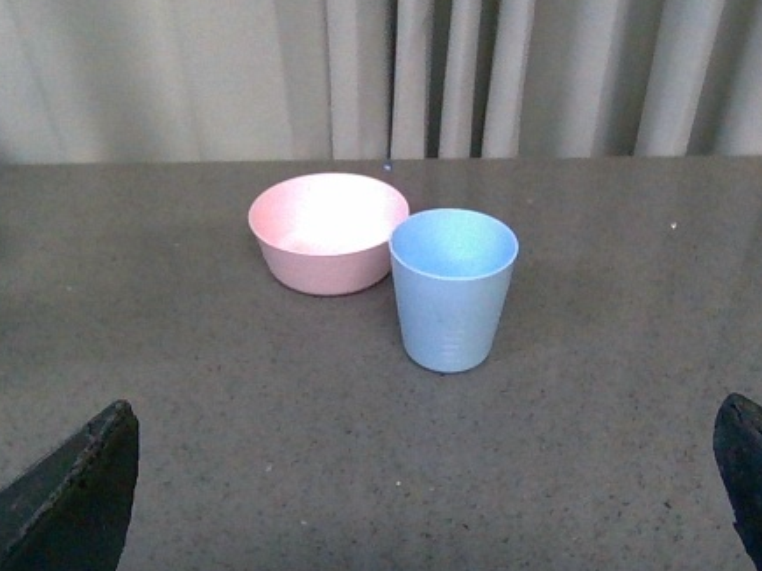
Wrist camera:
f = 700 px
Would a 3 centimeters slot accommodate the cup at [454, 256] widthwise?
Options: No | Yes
No
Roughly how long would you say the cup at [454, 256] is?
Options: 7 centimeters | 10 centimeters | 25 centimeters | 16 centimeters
10 centimeters
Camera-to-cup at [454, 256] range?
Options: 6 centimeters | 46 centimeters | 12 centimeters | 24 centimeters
46 centimeters
